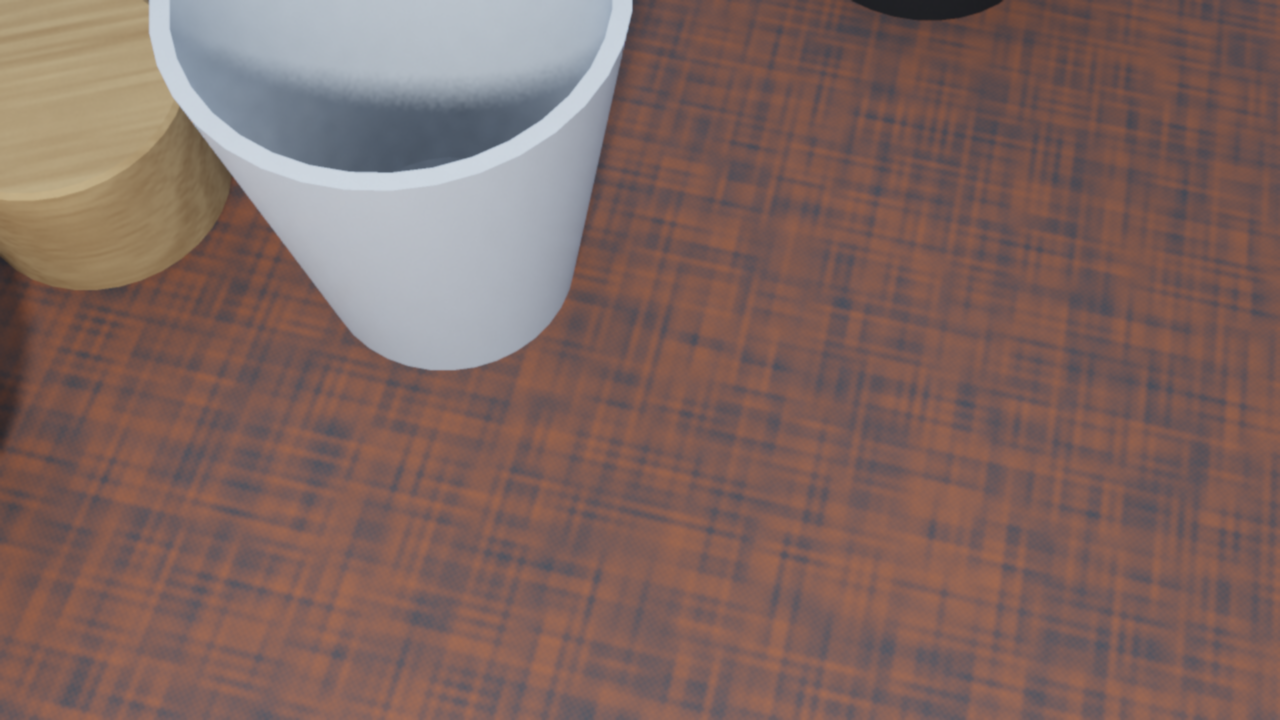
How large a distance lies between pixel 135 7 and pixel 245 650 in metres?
0.127

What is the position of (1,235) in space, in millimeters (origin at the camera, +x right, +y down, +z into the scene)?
(-124, -24, 257)

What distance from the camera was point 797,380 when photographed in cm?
26.8

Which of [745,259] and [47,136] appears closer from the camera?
[47,136]

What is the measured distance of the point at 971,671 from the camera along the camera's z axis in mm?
242

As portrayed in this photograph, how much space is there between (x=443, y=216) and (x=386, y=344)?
0.210 ft

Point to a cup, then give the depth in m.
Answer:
(402, 108), 0.271 m

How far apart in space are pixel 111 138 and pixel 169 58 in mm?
57

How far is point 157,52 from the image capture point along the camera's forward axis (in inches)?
7.84

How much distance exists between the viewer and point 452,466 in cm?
25.8

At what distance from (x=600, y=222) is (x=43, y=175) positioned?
109mm

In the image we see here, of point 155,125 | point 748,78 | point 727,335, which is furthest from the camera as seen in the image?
point 748,78

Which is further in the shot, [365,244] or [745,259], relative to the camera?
[745,259]

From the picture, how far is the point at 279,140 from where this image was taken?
246 millimetres

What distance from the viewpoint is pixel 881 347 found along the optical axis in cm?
27.1

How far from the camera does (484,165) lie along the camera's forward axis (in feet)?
0.628

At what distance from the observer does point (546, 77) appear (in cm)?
25.3

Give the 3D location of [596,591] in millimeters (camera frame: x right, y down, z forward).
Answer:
(-8, 43, 248)
